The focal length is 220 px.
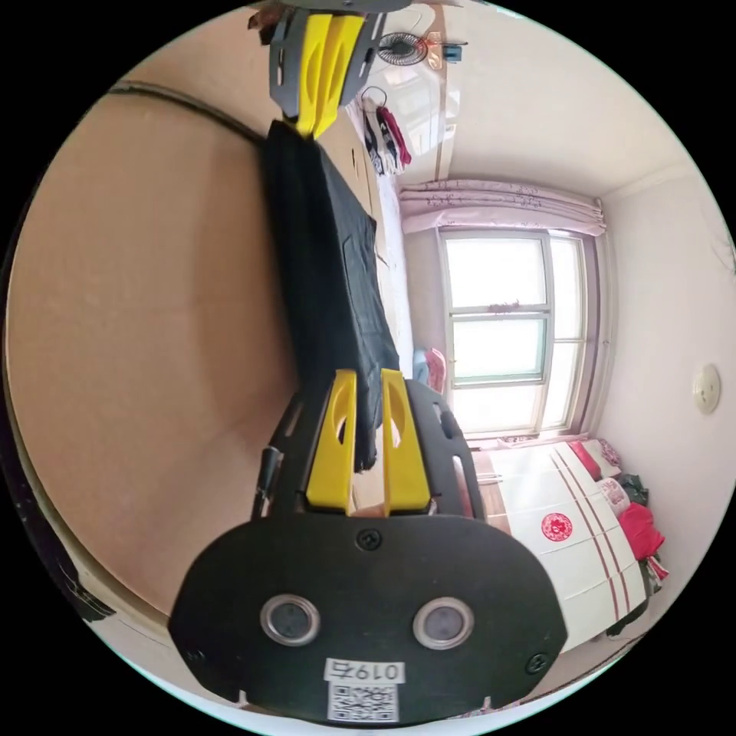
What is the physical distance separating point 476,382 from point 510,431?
1752 mm

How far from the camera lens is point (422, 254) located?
143.81 inches

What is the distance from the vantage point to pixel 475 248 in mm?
3707

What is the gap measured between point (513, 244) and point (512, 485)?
4.797 metres

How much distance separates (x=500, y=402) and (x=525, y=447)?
4.043ft

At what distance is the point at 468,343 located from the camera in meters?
4.339

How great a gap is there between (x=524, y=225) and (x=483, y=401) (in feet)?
12.722

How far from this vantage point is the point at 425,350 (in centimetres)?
390.4

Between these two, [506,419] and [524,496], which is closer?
[524,496]

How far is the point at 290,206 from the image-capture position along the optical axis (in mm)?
243

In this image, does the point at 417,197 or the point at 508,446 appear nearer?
the point at 417,197

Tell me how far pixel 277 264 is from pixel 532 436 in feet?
20.632

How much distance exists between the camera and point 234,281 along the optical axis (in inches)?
8.38

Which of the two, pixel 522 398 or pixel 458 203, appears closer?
pixel 458 203

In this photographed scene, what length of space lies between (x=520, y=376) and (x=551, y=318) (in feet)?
5.034

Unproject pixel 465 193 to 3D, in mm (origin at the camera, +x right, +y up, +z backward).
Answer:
(1817, 3299, -2847)

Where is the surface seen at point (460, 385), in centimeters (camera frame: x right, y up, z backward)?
(210.6, -20.4, -452.8)

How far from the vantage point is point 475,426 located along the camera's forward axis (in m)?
4.826

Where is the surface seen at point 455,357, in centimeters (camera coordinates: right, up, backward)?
(196.4, 39.8, -445.5)

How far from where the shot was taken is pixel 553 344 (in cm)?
382.7

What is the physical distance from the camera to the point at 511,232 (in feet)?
10.808
